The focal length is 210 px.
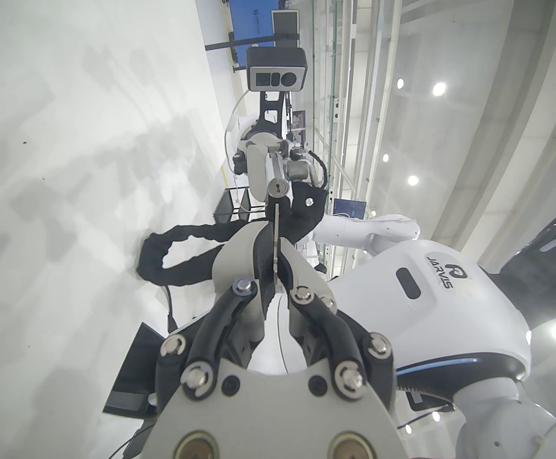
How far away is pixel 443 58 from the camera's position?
3.32 m

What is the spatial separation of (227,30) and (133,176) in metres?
4.33

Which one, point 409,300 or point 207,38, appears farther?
point 207,38

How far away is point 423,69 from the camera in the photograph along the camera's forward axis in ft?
11.89

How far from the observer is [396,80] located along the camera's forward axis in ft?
13.34

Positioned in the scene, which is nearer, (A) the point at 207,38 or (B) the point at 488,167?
(A) the point at 207,38

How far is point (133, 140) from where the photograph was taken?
24.9 cm

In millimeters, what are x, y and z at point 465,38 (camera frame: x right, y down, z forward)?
(3188, -3344, 2976)

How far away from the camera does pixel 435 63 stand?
3.45m

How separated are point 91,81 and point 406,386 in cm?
60.2

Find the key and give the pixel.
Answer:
[276,231]

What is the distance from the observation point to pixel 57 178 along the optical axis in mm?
157

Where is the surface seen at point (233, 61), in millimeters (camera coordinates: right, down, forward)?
(-709, -3040, 3432)

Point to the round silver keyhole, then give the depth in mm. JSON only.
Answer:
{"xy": [276, 187], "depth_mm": 164}

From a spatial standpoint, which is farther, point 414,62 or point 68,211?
point 414,62

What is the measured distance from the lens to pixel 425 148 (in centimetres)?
411.9

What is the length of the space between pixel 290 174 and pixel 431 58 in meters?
5.42

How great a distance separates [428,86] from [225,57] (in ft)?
12.28

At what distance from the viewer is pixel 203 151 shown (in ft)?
1.57
